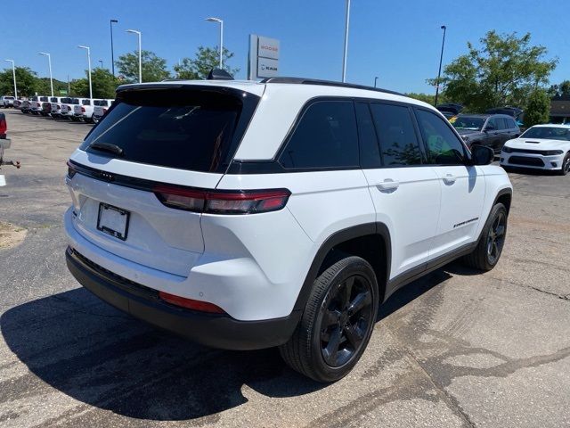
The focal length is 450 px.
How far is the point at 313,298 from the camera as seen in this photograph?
8.46 feet

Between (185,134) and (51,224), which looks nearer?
(185,134)

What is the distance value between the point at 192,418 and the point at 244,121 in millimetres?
1661

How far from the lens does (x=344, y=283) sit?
9.29 feet

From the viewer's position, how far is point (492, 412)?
107 inches

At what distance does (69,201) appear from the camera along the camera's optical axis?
25.2ft

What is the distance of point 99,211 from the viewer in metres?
2.76

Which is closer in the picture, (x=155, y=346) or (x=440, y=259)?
(x=155, y=346)

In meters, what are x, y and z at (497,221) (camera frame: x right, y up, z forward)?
(2.46, -0.09, 5.25)

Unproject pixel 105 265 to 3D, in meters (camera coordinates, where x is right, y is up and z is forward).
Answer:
(-1.06, -0.30, 2.67)

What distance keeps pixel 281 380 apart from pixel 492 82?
3468 cm

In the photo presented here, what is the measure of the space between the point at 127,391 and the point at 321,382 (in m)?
1.19

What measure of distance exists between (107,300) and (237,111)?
136cm

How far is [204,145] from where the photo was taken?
2369 millimetres

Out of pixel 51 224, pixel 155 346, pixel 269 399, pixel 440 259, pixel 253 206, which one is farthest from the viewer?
pixel 51 224

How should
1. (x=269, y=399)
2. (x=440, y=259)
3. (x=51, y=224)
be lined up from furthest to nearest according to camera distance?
(x=51, y=224)
(x=440, y=259)
(x=269, y=399)

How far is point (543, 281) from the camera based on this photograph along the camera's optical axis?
5.02 meters

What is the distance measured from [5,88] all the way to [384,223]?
88.0 m

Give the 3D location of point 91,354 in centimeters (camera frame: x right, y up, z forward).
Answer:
(-133, -97, 312)

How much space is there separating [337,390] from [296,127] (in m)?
1.66

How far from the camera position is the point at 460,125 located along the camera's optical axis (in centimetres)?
1482

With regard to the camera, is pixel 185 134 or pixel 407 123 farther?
pixel 407 123

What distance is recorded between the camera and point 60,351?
10.3 feet
